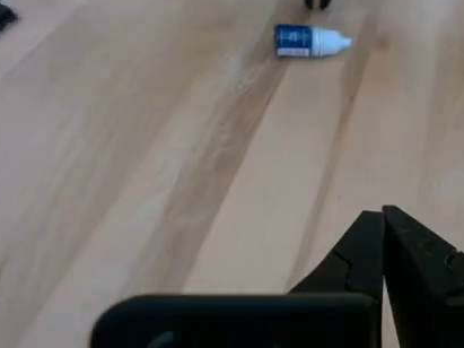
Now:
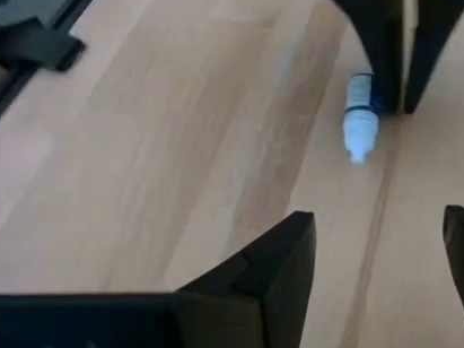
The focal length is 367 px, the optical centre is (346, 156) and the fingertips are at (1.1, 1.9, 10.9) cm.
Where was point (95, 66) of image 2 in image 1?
[26, 38]
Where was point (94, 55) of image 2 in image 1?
[26, 28]
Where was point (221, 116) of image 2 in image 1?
[163, 105]
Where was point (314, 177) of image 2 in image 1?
[256, 170]
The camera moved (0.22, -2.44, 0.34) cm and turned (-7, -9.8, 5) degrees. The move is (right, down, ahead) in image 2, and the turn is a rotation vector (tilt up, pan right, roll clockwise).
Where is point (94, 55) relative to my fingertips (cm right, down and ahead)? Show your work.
In image 1: (26, 28)
Lens distortion: small
Corrected for the turn = (26, 28) rotated by (7, 9.8, -5) degrees = (102, 19)
Disparity in y = 19 - 55 = -36 px
Pixels from centre = 19 - 156 = -137 px
Depth = (focal length × move down - pixels from centre × move ahead) / disparity = (367 × (-2.44) - (-137) × 0.34) / (-36) = (-895.48 - (-46.58)) / (-36) = -848.9 / (-36) = 23.6 cm
Right of the camera ≈ -16.4 cm
Down from the camera ≈ -6.5 cm
From the fingertips = (right, down, depth) - fingertips = (-16.4, -6.5, 23.6) - (1.1, 1.9, 10.9) = (-17.5, -8.4, 12.7) cm
Is that point where the fingertips would close? no
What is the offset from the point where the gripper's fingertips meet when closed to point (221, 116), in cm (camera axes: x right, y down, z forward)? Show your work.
In image 1: (163, 105)
Lens distortion: small
Corrected for the turn = (163, 105) rotated by (7, 9.8, -5) degrees = (228, 76)
Disparity in y = 76 - 116 = -40 px
Pixels from centre = 76 - 156 = -80 px
Depth = (focal length × move down - pixels from centre × move ahead) / disparity = (367 × (-2.44) - (-80) × 0.34) / (-40) = (-895.48 - (-27.2)) / (-40) = -868.28 / (-40) = 21.7 cm
Right of the camera = (x - centre x) × depth / focal length = (221 - 346) × 21.7 / 367 = -7.4 cm
Down from the camera = (y - centre y) × depth / focal length = (116 - 156) × 21.7 / 367 = -2.4 cm
From the fingertips = (right, down, depth) - fingertips = (-7.4, -2.4, 21.7) - (1.1, 1.9, 10.9) = (-8.5, -4.3, 10.8) cm
Is that point where the fingertips would close? no
